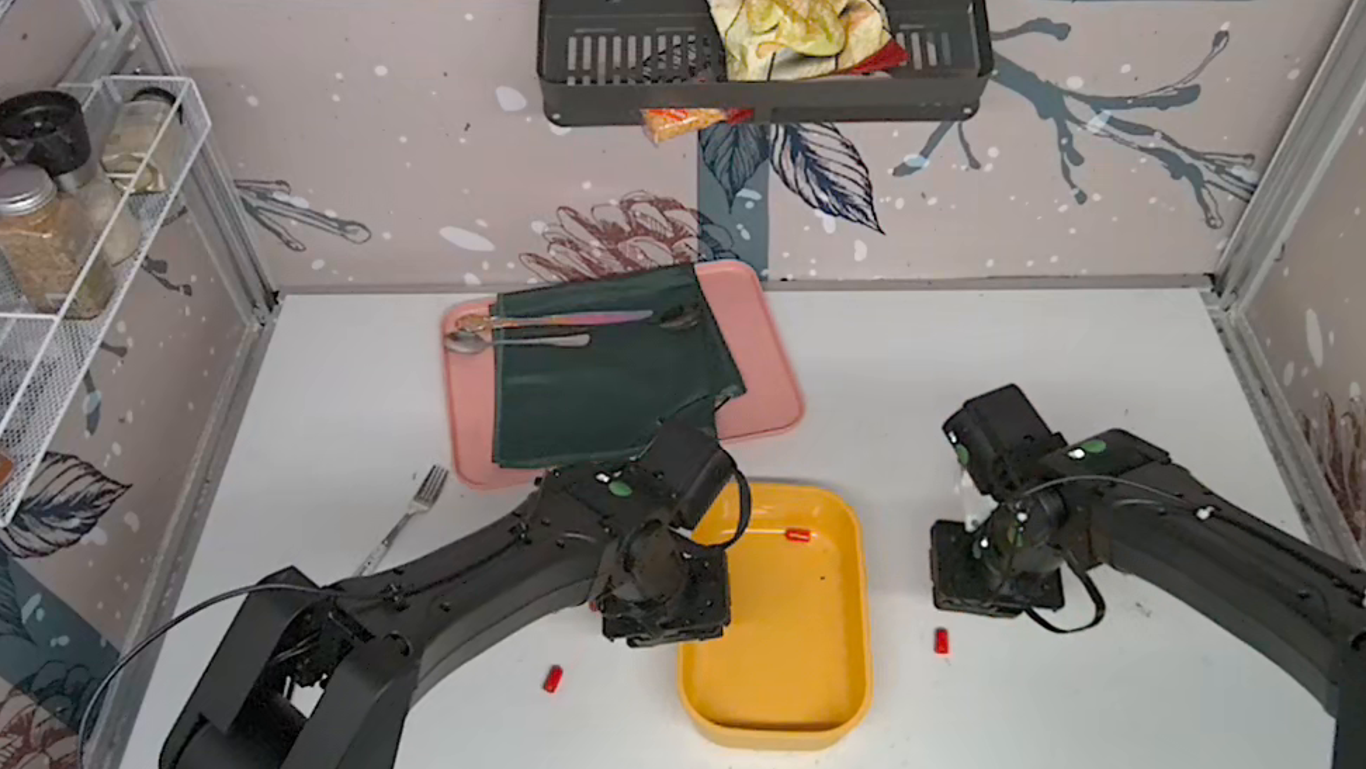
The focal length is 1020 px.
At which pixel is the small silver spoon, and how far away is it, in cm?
(463, 340), 116.0 cm
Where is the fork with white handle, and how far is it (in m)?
(427, 494), 1.052 m
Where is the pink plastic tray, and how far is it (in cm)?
(769, 401), 111.1 cm
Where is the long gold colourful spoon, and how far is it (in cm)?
(472, 318), 119.6 cm
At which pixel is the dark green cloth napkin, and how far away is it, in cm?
(545, 398), 112.2 cm
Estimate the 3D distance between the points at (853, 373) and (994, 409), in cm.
42.0
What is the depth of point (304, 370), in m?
1.173
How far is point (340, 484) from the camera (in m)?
1.061
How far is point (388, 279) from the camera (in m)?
1.264
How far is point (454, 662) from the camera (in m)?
0.528
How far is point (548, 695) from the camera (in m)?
0.912
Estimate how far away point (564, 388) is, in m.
1.131
